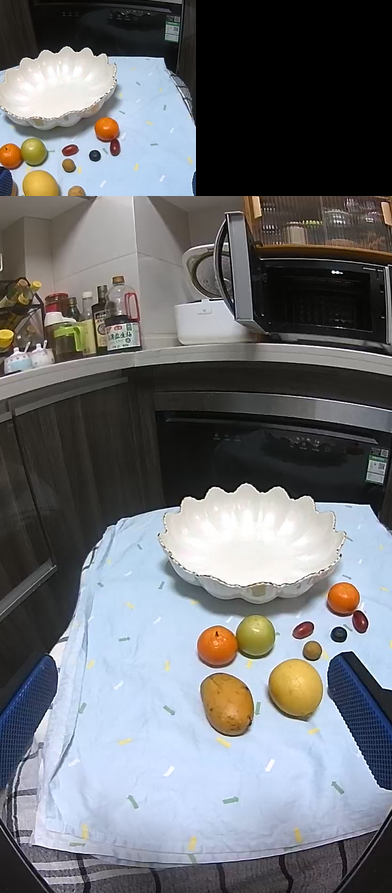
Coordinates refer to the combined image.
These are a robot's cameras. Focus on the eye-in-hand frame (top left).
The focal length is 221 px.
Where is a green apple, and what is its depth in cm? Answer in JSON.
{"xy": [34, 151], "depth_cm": 36.3}
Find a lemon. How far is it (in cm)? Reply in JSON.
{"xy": [41, 190], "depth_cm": 28.9}
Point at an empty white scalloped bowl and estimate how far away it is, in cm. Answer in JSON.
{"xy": [56, 86], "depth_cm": 56.1}
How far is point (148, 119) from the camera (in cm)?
44.3
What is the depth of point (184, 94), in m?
0.50
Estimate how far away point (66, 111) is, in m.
0.48
